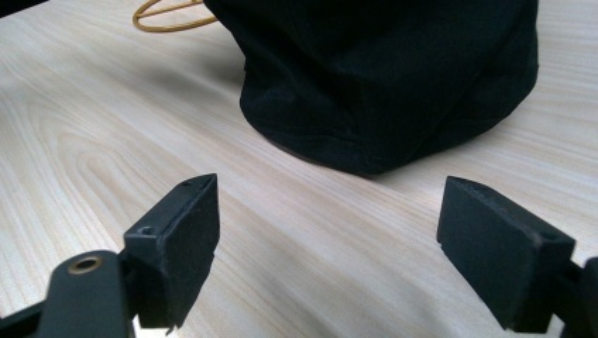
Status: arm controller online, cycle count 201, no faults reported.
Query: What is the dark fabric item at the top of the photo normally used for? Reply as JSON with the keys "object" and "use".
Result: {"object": "hat", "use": "worn on the head"}
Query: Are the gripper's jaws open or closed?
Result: The gripper's jaws are open.
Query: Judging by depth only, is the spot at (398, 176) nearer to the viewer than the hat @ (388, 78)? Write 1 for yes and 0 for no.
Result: 0
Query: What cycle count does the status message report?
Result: 201 cycles
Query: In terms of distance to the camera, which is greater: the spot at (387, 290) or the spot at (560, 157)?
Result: The spot at (560, 157).
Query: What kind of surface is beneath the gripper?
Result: A light wood-grain surface
